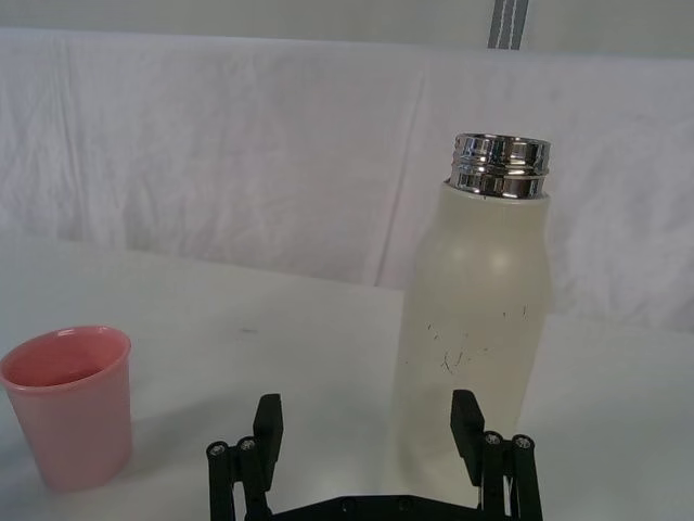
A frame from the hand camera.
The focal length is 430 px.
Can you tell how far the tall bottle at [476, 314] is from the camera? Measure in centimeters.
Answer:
That's 19.5cm.
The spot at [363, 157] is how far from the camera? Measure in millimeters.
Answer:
About 581mm from the camera.
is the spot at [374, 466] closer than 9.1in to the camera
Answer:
No
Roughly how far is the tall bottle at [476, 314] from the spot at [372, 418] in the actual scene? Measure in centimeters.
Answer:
They're about 18.0cm apart.
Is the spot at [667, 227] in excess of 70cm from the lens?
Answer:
No
